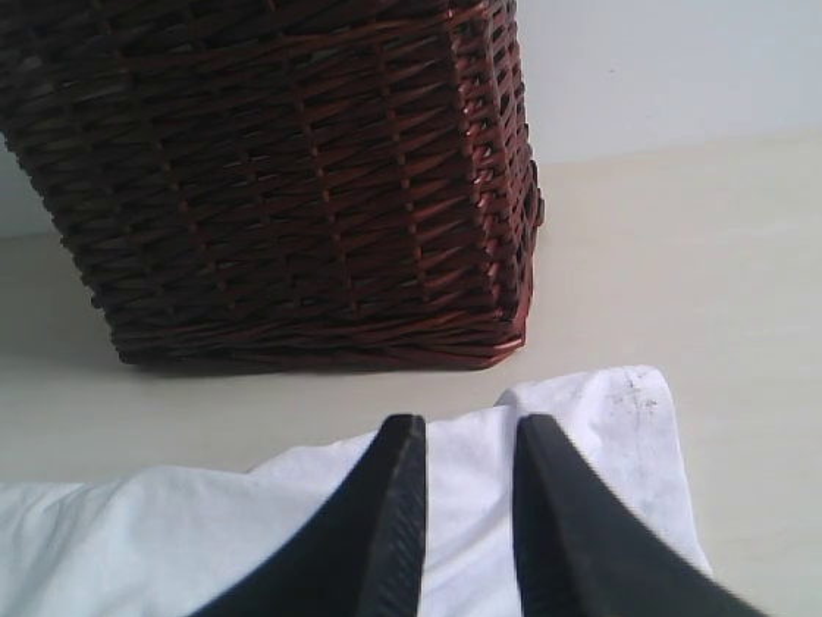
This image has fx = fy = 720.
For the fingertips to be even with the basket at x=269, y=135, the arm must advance 10.6 inches.
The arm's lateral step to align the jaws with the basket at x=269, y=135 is 3.9 inches to the left.
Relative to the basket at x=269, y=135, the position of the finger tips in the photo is lower.
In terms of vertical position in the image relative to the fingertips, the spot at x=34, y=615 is further down.
